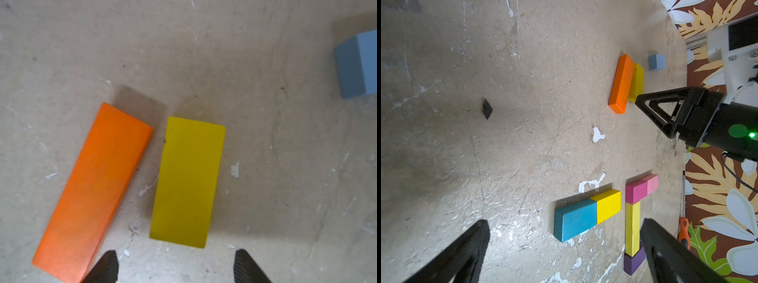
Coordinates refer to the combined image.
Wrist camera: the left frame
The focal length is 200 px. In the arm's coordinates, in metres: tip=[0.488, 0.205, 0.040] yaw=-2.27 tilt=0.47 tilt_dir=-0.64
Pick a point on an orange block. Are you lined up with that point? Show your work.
Orange block: at (93, 192)
Where the gripper would land: (174, 251)
Offset right in the image ≈ -0.043 m
Offset up in the image ≈ 0.028 m
Image right, in the arm's axes = (cos(yaw), sin(yaw)) = (cos(-2.27), sin(-2.27)) = (-0.644, -0.765)
Image up, in the arm's axes = (-sin(yaw), cos(yaw)) = (0.765, -0.644)
Move = offset right × image right + offset up × image up = -0.043 × (-0.644, -0.765) + 0.028 × (0.765, -0.644) = (0.049, 0.015) m
Target = tip + move = (0.488, 0.205) + (0.049, 0.015) = (0.537, 0.220) m
Length of the move = √(0.049² + 0.015²) = 0.051 m
Lined up (within 0.02 m)? 0.051 ≥ 0.02, so no
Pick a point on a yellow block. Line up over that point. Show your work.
Yellow block: at (187, 182)
Where the gripper would land: (174, 251)
Offset right in the image ≈ 0.006 m
Offset up in the image ≈ 0.034 m
Image right, in the arm's axes = (cos(yaw), sin(yaw)) = (cos(-2.27), sin(-2.27)) = (-0.644, -0.765)
Image up, in the arm's axes = (-sin(yaw), cos(yaw)) = (0.765, -0.644)
Move = offset right × image right + offset up × image up = 0.006 × (-0.644, -0.765) + 0.034 × (0.765, -0.644) = (0.022, -0.026) m
Target = tip + move = (0.488, 0.205) + (0.022, -0.026) = (0.510, 0.179) m
Length of the move = √(0.022² + (-0.026)²) = 0.034 m
Already lined up (within 0.02 m)? 0.034 ≥ 0.02, so no
